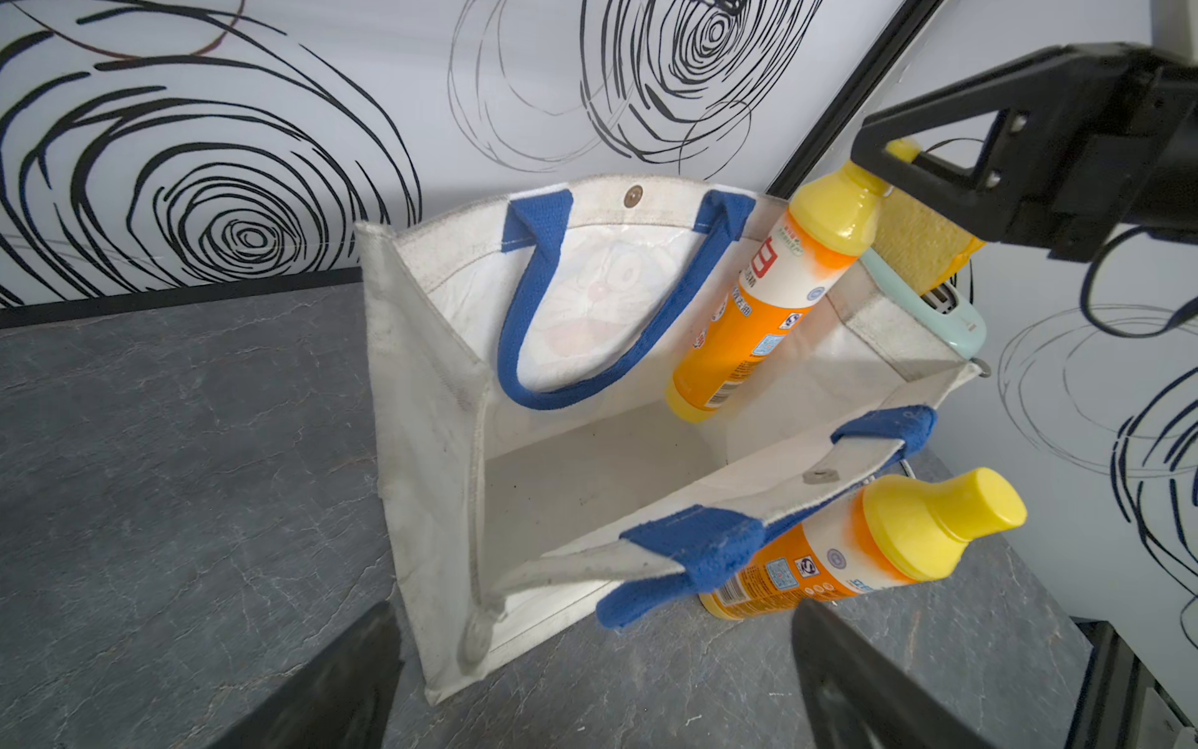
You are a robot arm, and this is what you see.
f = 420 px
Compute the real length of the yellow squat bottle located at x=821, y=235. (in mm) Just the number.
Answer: 234
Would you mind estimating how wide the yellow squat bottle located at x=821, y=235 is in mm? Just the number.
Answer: 50
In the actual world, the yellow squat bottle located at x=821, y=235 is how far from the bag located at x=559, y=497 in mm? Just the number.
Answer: 272
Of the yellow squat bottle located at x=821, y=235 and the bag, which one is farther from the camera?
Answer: bag
